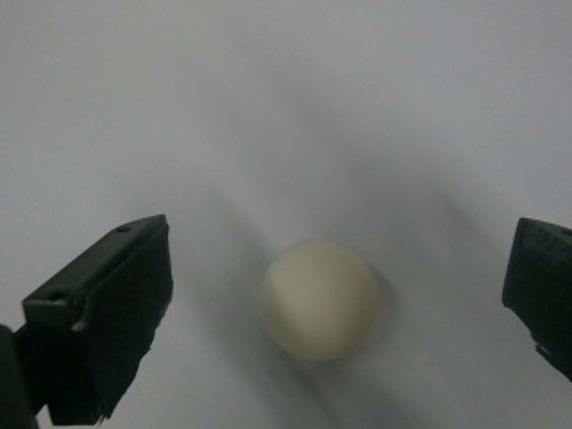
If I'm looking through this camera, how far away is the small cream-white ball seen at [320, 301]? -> I'd say 12 centimeters.
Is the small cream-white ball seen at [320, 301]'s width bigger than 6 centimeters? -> no
